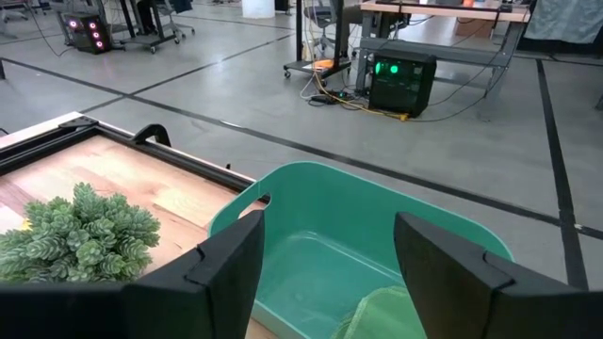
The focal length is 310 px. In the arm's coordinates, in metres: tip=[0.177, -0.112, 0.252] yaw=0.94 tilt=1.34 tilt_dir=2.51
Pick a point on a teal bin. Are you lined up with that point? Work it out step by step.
Teal bin: at (330, 263)
Going straight down, the gripper lands: below the picture
Offset right in the picture ~ 0.023 m
Offset up in the picture ~ 0.199 m
Picture right, in the arm's axes = (cos(yaw), sin(yaw)) = (cos(0.94), sin(0.94)) = (0.590, 0.808)
Picture up, in the arm's axes = (-sin(yaw), cos(yaw)) = (-0.808, 0.590)
Move = offset right * picture right + offset up * picture up = 0.023 * (0.590, 0.808) + 0.199 * (-0.808, 0.590) = (-0.147, 0.136) m
New position = tip + move = (0.177, -0.112) + (-0.147, 0.136) = (0.030, 0.024) m
Distance to move = sqrt((-0.147)**2 + 0.136**2) = 0.200 m
Lined up (within 0.02 m)? 0.200 >= 0.02, so no
